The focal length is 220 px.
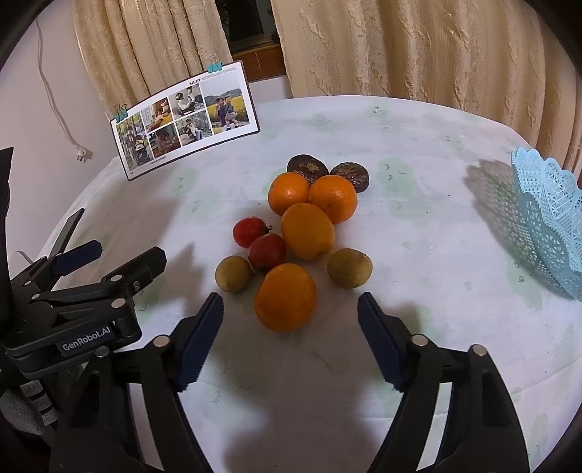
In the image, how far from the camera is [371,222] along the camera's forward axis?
17.9 centimetres

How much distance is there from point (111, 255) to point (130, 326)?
0.221 meters

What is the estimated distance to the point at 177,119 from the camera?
1.094 feet

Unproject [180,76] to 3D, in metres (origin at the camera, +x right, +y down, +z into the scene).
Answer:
(-0.323, -0.486, 0.483)

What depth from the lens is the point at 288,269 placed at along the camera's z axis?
12.7cm

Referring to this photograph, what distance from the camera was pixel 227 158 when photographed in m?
0.315

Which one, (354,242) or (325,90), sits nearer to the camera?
(354,242)

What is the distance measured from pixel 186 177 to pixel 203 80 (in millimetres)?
189

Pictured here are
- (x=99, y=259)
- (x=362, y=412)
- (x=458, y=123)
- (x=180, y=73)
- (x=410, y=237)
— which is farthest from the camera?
(x=180, y=73)

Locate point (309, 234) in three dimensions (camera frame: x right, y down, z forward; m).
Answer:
(0.014, -0.003, 0.148)

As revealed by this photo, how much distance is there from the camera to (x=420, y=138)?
266mm

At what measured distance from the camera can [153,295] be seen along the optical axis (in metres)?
0.169

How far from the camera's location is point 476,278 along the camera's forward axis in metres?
0.122

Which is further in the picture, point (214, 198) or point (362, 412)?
point (214, 198)

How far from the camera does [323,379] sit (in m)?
0.110

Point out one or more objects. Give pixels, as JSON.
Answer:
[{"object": "light blue lace basket", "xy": [549, 218]}]

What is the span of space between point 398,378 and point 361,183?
170 millimetres

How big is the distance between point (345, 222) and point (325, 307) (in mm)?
78
